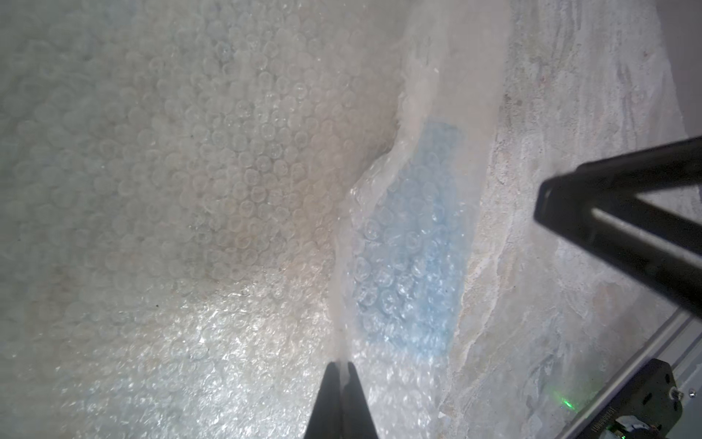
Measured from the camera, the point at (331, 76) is 6 in away.
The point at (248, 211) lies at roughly 6 in from the camera.
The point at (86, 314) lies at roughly 5 in from the camera.
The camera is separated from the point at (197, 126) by 6 in.
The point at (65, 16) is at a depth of 5 in.
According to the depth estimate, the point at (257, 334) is 6 in from the camera.
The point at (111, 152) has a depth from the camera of 5 in.
